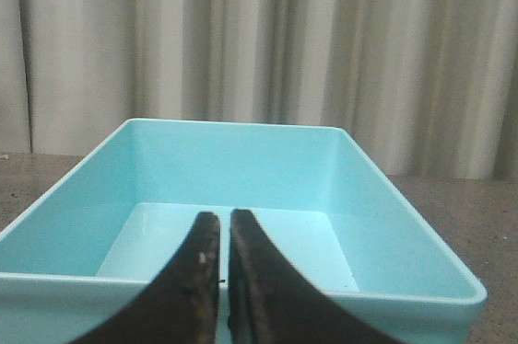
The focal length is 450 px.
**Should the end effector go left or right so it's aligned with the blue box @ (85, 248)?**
left

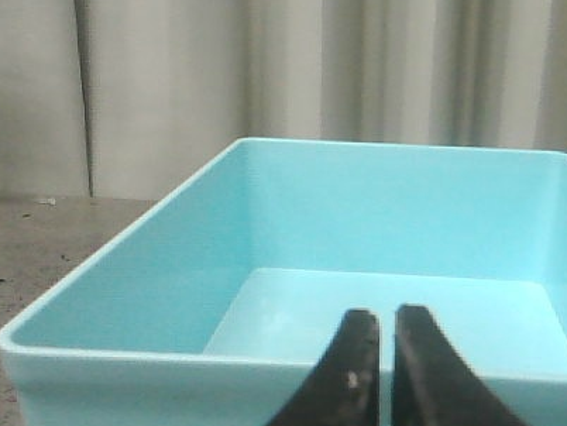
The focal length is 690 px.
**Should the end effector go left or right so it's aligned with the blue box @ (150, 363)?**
left

